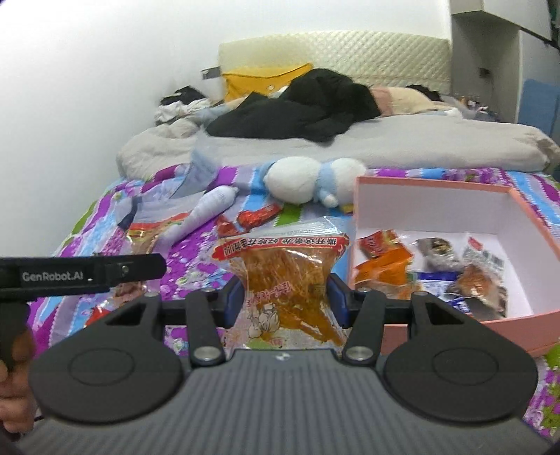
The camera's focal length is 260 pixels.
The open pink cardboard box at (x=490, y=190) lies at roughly 14.9 in from the camera.
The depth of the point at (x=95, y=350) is 1.8 in.
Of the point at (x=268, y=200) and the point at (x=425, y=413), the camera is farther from the point at (x=268, y=200).
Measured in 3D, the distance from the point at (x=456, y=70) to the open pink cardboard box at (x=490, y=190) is 71.2 in.
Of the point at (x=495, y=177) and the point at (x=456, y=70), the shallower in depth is the point at (x=495, y=177).
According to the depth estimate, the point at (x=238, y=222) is 21.7 in from the camera.
